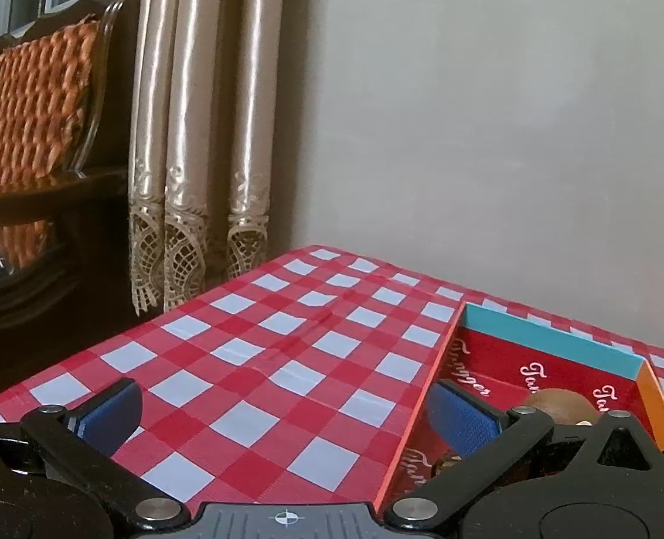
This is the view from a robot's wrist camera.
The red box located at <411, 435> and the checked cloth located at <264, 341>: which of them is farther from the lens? checked cloth
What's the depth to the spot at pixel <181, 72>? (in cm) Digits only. 50.5
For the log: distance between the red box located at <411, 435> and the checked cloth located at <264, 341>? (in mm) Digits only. 185
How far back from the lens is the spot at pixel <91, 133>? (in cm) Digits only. 60.8
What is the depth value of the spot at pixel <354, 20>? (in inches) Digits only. 21.7
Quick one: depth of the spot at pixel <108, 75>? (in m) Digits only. 0.591
